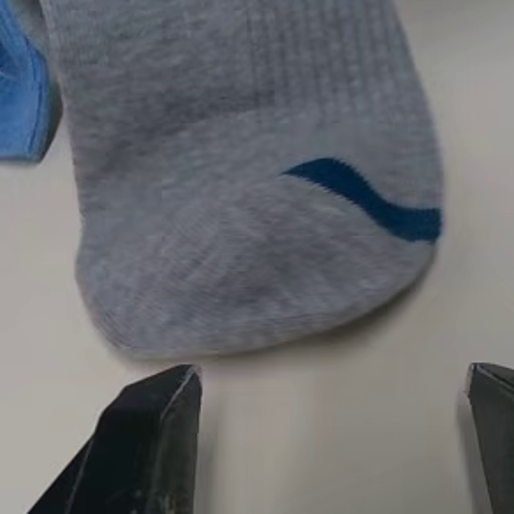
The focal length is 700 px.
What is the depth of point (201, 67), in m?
0.151
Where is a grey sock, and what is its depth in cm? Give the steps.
Pixel: (222, 39)
Opposite edges: (72, 151), (415, 68)
Size in the image = sqrt((415 - 72)^2 + (151 - 68)^2) = 353 px
Actual size: about 7.7 cm
Depth = focal length * actual size / size in the image = 700 * 7.7 / 353 = 15.3 cm
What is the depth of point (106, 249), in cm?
14.6
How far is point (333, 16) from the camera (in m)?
0.148
